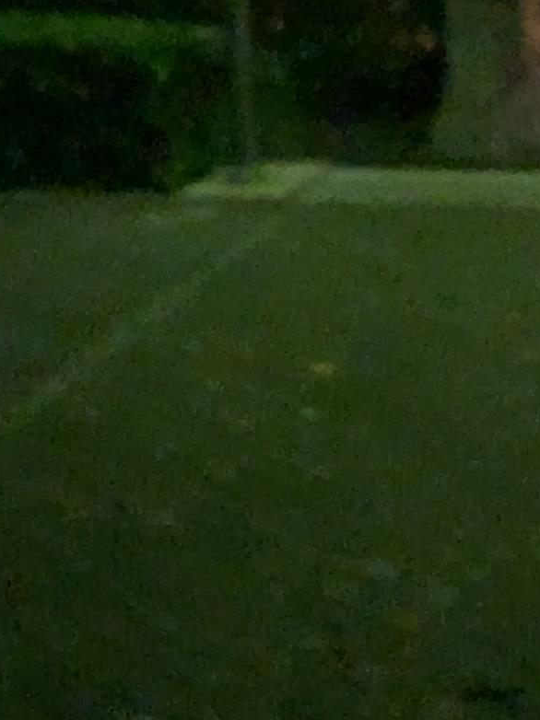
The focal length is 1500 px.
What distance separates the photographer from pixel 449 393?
4162mm

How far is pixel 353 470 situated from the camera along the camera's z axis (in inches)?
145

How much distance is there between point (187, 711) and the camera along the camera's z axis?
2.67 metres

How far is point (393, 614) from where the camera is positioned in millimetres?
2980

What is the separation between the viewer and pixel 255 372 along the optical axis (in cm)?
438

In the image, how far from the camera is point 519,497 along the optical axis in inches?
137

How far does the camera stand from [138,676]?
280 centimetres

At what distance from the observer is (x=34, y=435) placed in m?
4.00
